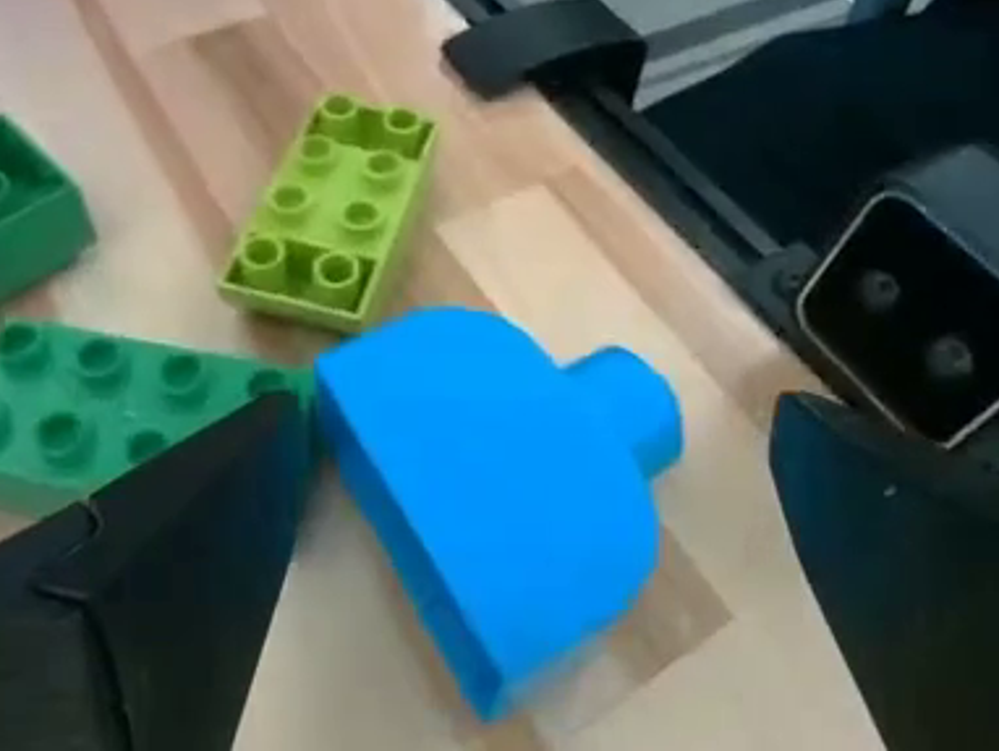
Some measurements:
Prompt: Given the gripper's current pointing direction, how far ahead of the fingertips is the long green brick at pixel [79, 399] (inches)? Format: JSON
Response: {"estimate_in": 1.7}

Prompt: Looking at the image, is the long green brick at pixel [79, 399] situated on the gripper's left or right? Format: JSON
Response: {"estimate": "left"}

